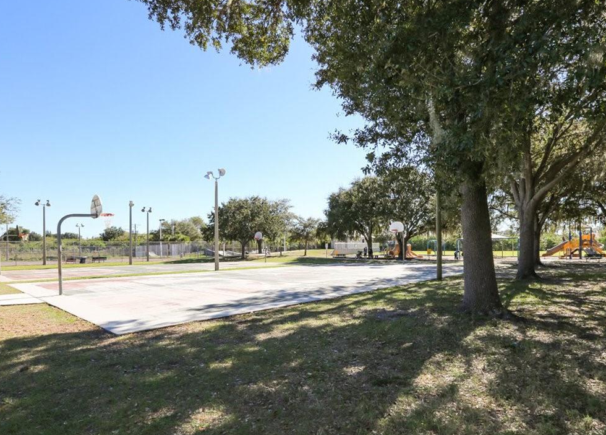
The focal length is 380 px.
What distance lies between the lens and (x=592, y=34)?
4342mm

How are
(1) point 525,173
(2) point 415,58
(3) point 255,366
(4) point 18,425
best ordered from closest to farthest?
(4) point 18,425, (3) point 255,366, (2) point 415,58, (1) point 525,173

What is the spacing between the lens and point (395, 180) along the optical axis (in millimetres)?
9259

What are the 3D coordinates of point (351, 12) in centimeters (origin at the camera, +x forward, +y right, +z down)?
(647, 83, -348)

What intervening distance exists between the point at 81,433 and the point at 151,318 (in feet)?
15.6

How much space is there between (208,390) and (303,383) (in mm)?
973

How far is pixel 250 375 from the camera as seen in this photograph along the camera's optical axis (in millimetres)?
4230

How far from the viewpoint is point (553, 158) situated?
15.5m

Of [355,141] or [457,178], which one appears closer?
[457,178]

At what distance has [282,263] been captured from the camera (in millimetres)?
31576

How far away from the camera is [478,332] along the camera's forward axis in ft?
18.9

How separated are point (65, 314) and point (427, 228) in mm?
34621

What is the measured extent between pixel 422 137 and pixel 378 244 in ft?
184

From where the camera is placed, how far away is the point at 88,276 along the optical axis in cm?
1890

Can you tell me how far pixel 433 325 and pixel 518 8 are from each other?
5.00 metres

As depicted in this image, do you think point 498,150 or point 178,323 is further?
point 178,323

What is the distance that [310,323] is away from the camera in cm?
680

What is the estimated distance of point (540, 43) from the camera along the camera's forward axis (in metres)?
4.21

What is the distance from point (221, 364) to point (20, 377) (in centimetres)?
227

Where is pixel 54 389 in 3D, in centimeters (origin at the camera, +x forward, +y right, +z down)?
(404, -262, 181)

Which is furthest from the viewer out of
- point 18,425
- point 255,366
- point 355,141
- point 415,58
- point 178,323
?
point 355,141

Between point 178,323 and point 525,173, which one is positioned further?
point 525,173

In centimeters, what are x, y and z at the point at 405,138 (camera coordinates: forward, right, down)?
(779, 210, -162)
